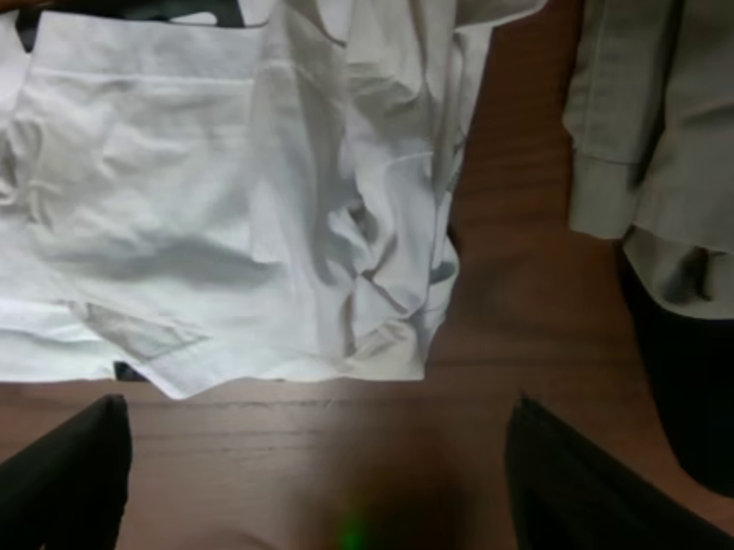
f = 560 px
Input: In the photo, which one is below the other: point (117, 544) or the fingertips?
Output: point (117, 544)
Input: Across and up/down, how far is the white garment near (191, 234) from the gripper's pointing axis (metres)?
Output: 0.051 metres left, 0.020 metres down
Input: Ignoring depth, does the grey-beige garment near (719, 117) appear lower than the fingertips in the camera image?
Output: no
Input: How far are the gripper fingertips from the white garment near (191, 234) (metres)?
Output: 0.142 metres
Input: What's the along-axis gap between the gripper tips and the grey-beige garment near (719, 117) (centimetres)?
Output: 10.6 centimetres
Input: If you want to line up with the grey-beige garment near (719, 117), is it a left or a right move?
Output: right
